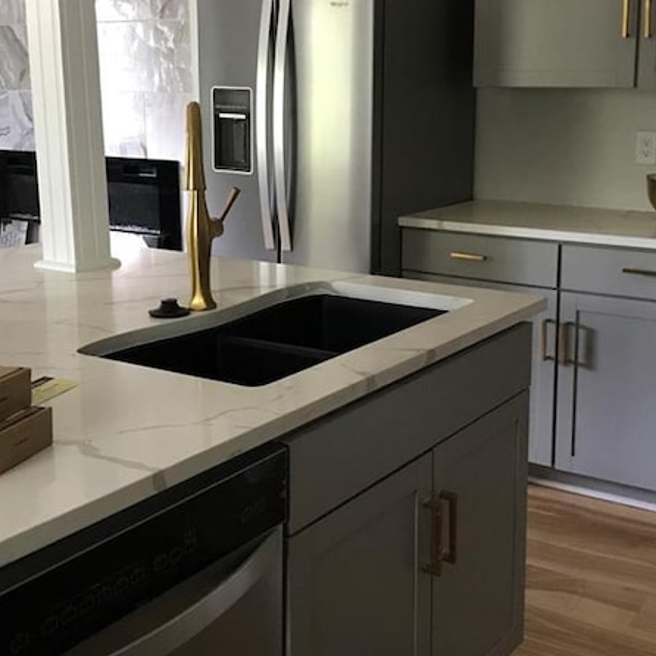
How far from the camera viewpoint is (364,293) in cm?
227

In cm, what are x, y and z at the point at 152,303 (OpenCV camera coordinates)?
(-37, -5, 217)

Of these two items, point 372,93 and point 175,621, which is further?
point 372,93

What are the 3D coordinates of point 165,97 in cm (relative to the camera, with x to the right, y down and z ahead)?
(-66, -93, 415)

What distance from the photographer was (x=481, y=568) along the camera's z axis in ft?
7.03

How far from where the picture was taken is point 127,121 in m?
4.29

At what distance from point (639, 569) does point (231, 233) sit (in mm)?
1847

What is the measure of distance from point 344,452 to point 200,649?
394 mm

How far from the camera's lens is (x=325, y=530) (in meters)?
1.63

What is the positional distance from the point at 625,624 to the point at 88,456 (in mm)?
1838

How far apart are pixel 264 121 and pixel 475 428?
1.91m

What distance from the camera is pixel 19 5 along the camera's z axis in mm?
4571

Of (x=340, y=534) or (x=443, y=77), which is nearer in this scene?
(x=340, y=534)

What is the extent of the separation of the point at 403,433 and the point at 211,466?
1.69 feet

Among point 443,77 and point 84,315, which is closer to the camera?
point 84,315

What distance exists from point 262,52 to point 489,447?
198cm

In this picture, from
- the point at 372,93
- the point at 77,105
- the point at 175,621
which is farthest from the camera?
the point at 372,93

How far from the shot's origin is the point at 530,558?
10.00ft

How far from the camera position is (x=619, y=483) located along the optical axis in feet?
11.0

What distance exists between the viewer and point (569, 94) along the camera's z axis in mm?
3731

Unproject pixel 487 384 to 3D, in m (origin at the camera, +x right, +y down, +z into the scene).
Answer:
(0.32, 0.11, 2.05)

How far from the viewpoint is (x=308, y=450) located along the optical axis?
1552 millimetres

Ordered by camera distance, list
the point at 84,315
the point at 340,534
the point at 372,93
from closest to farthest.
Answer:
the point at 340,534, the point at 84,315, the point at 372,93
